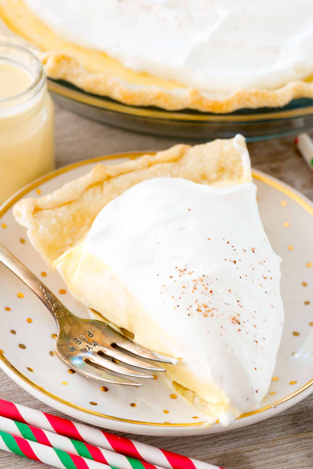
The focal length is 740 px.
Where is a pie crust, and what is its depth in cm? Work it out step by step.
Location: (111, 182)
Opposite edges: (23, 225), (244, 146)
Size in the image = √((244 - 23)² + (225 - 146)²) = 235 px
Physical size ≈ 12.0 cm
Distance from the camera = focal length × physical size / size in the image = 740 × 12.0 / 235 = 37.8 cm
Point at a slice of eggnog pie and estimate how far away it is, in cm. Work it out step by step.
Location: (173, 266)
Opposite edges: (94, 170), (270, 381)
Size in the image = √((270 - 94)² + (381 - 170)²) = 275 px
Physical size ≈ 12.3 cm
Distance from the camera = focal length × physical size / size in the image = 740 × 12.3 / 275 = 33.1 cm
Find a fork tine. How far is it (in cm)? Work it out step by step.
Location: (98, 373)
Opposite edges: (60, 357), (138, 386)
Size in the image = √((138 - 60)² + (386 - 357)²) = 83 px
Physical size ≈ 3.5 cm
Distance from the camera = focal length × physical size / size in the image = 740 × 3.5 / 83 = 31.2 cm
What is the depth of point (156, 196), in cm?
34.8
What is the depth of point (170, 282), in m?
0.313
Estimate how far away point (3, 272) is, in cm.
35.1
